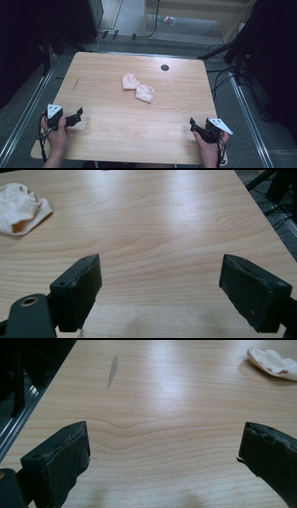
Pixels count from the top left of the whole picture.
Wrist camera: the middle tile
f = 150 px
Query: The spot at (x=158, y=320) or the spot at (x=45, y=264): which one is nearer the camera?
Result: The spot at (x=158, y=320).
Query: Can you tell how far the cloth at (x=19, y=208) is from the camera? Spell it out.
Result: Twenty-five centimetres.
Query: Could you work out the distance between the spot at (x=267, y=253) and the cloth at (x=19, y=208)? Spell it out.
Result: Thirty-five centimetres.
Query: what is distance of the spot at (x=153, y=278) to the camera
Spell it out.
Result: Fifteen centimetres.
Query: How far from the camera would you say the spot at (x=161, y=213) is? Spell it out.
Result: Twenty-one centimetres.
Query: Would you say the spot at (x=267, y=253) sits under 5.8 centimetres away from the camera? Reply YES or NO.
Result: NO.
